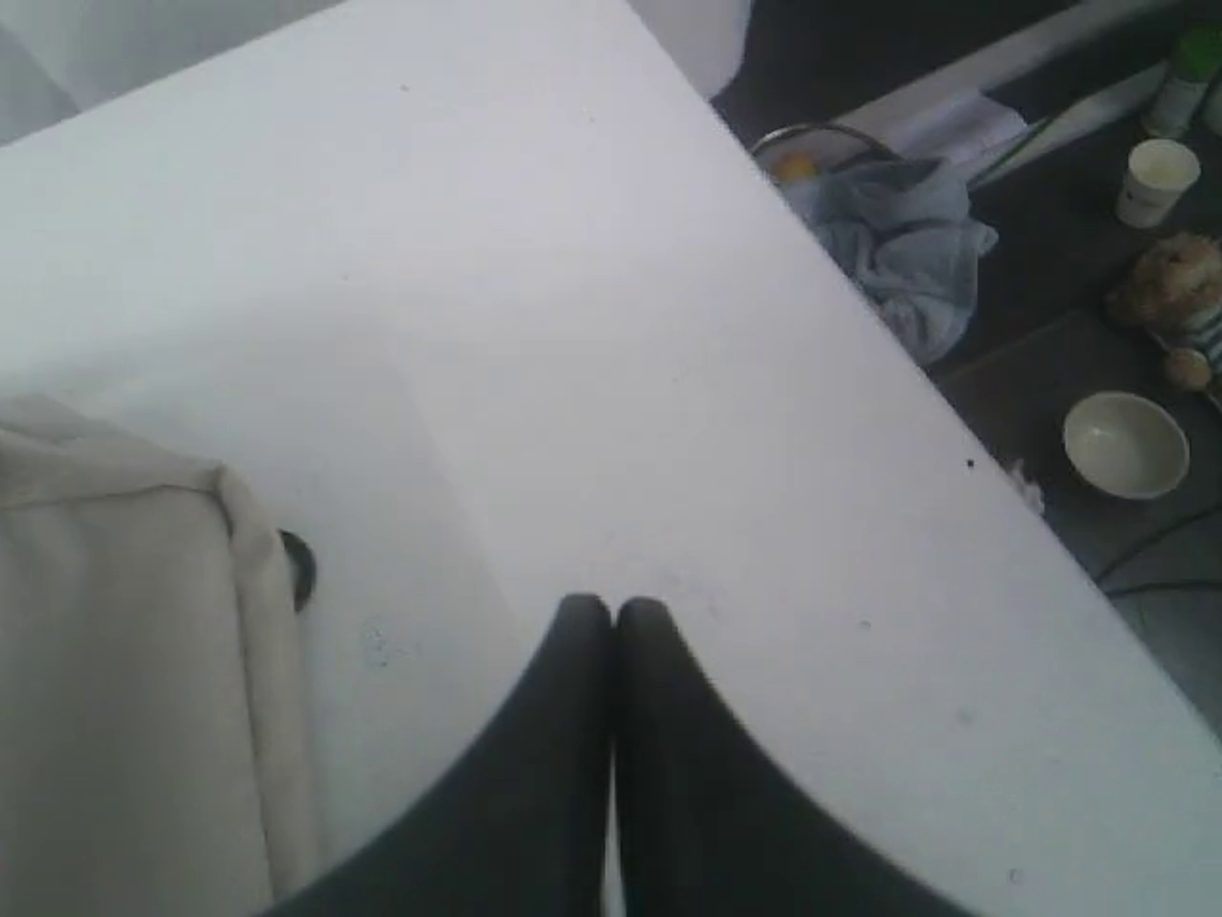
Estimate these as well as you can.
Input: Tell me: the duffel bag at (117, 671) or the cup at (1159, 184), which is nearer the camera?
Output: The duffel bag
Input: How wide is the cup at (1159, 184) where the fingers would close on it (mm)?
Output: 69 mm
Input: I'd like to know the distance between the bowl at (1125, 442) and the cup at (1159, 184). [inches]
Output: 11.5 in
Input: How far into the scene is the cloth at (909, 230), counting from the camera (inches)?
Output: 40.5 in
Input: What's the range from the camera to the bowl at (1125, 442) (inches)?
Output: 41.5 in
